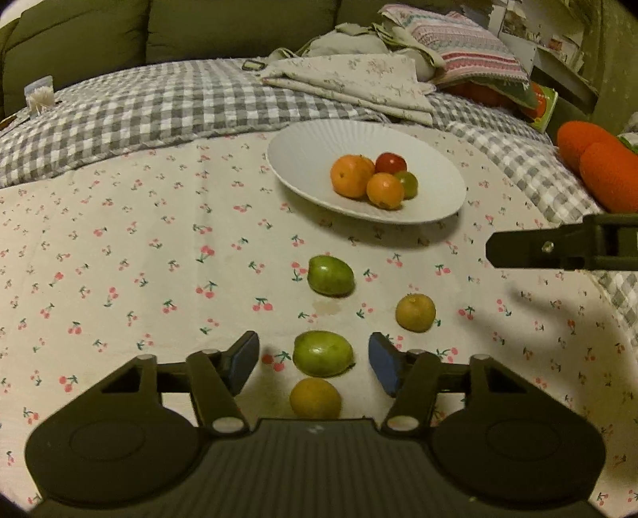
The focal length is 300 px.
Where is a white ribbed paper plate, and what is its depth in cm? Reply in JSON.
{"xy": [302, 153], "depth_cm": 31.4}
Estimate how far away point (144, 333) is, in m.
0.18
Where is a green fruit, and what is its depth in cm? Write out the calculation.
Location: (322, 353)
Edge pixels: (293, 354), (353, 354)
Size in pixels = 353 - 293 = 60 px
Physical size ≈ 3.5 cm
Depth = focal length * physical size / size in pixels = 300 * 3.5 / 60 = 17.5 cm
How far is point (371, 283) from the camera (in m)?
0.23
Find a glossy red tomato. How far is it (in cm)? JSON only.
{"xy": [388, 162], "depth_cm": 29.9}
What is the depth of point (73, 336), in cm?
16.4
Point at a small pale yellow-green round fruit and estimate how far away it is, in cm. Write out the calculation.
Location: (415, 313)
Edge pixels: (415, 293), (415, 332)
Size in pixels = 332 - 293 = 39 px
Physical size ≈ 2.7 cm
Depth = focal length * physical size / size in pixels = 300 * 2.7 / 39 = 20.8 cm
